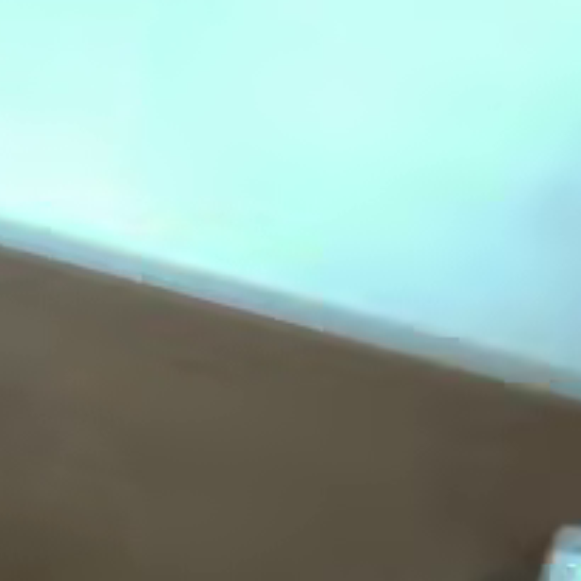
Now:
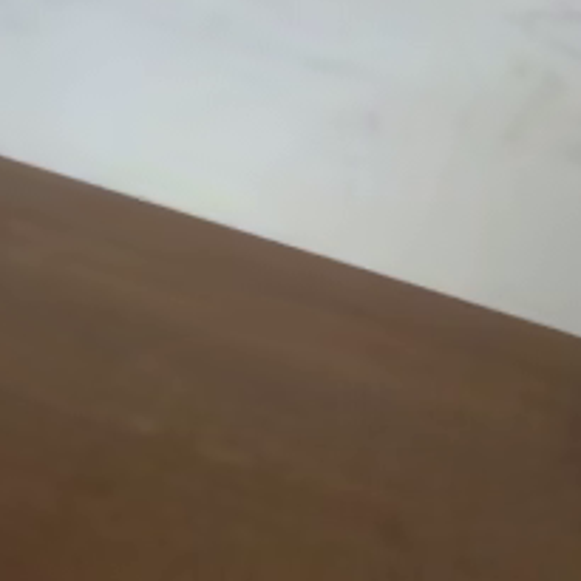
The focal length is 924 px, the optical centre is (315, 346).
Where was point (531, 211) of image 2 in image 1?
[413, 256]
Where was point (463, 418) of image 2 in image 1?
[348, 469]
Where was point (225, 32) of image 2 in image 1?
[125, 108]
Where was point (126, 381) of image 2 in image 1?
[55, 473]
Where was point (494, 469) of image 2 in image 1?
[371, 521]
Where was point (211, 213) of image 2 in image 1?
[128, 262]
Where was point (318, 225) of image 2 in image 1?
[226, 270]
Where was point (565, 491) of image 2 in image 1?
[430, 537]
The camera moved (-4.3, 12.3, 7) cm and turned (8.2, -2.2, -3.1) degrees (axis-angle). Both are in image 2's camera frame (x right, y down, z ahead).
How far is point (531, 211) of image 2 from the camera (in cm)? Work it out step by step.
Same point in image 1: (413, 256)
Lens distortion: small
With the camera's turn undone = (413, 256) rotated by (-8.2, 2.2, 3.1) degrees = (450, 395)
Disparity in y = 395 - 211 = 184 px
Pixels from centre = 395 - 346 = 49 px
Depth = (focal length × move down - pixels from centre × move ahead) / disparity = (924 × 12.3 - 49 × 7) / 184 = (11365.2 - 343) / 184 = 11022.2 / 184 = 59.9 cm
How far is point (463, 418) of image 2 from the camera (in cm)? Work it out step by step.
Same point in image 1: (348, 469)
Lens distortion: small
With the camera's turn undone = (348, 469) rotated by (-8.2, 2.2, 3.1) degrees = (375, 610)
Disparity in y = 610 - 418 = 192 px
Pixels from centre = 610 - 346 = 264 px
Depth = (focal length × move down - pixels from centre × move ahead) / disparity = (924 × 12.3 - 264 × 7) / 192 = (11365.2 - 1848) / 192 = 9517.2 / 192 = 49.6 cm
